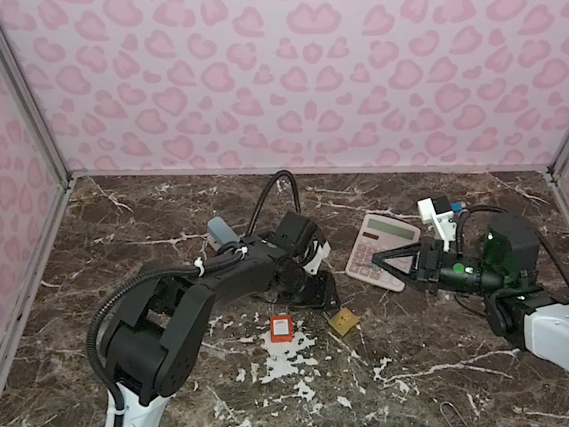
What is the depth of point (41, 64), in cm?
104.4
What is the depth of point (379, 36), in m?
1.01
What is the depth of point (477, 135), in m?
1.20
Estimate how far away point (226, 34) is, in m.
1.00
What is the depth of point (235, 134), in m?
1.19
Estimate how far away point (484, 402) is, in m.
0.88
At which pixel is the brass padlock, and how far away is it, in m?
(343, 321), 0.968 m
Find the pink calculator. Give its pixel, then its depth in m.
(378, 234), 1.080 m
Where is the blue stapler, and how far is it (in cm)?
(221, 233), 104.4 cm
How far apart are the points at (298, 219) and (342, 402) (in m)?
0.32
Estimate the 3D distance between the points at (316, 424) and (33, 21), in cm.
89.0
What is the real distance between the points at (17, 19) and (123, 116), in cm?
27.2
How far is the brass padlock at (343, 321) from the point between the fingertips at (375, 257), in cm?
21.3
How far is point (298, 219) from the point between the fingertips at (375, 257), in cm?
13.6
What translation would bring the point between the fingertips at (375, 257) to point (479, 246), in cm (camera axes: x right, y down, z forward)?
13.7, -2.1, -6.3
